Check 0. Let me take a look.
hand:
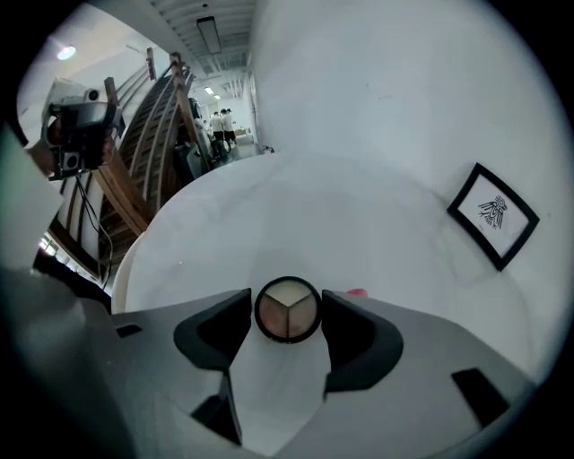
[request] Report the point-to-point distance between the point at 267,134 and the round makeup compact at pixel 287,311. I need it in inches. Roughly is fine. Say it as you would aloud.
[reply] eighty-nine inches
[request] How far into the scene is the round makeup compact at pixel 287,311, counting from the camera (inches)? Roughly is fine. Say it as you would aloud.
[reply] three inches
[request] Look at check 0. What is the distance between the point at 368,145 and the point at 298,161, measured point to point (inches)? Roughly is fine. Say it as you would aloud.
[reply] nine inches
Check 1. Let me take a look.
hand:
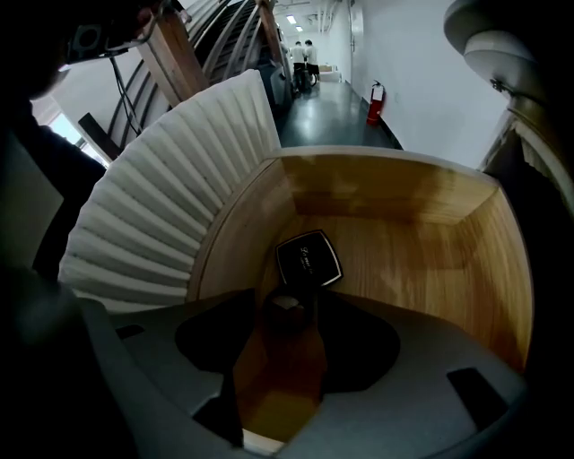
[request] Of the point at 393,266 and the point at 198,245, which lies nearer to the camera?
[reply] the point at 198,245
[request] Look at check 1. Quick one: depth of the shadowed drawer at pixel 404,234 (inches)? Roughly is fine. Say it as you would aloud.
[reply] six inches
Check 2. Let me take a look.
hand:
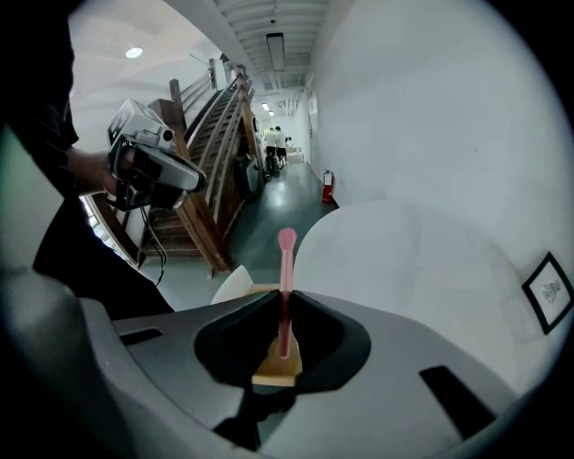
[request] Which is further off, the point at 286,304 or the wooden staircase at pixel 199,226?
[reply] the wooden staircase at pixel 199,226
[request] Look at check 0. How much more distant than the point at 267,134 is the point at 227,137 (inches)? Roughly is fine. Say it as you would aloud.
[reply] eighty-six inches
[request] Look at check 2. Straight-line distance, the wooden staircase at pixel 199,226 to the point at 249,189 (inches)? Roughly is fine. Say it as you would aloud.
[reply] fifty-two inches
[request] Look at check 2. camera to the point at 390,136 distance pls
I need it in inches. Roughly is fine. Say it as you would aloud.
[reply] twenty-two inches
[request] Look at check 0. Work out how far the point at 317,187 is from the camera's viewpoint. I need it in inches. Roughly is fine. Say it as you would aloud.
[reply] nine inches
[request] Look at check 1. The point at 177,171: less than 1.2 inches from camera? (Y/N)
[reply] N
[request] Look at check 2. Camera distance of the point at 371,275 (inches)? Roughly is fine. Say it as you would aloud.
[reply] seven inches
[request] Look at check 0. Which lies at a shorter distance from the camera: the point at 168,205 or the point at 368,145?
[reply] the point at 168,205
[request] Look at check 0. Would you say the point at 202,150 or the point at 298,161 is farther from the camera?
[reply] the point at 202,150
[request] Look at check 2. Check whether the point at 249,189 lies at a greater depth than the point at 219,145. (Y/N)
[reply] Y
